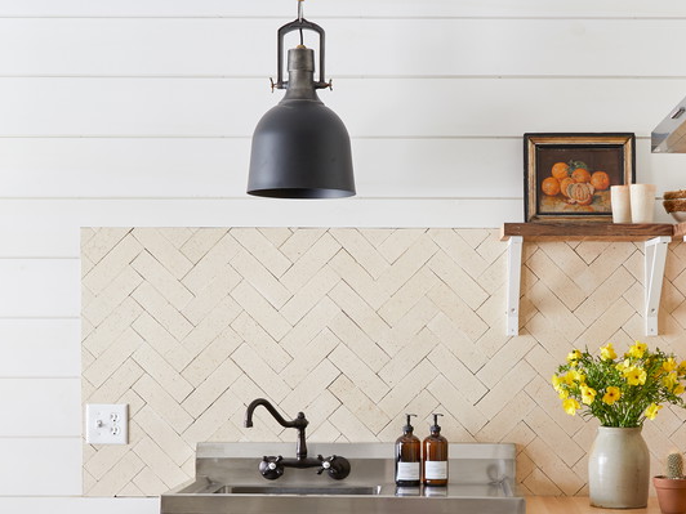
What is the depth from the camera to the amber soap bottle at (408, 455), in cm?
350.6
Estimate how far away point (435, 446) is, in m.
3.418
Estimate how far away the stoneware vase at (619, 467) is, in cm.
341.0
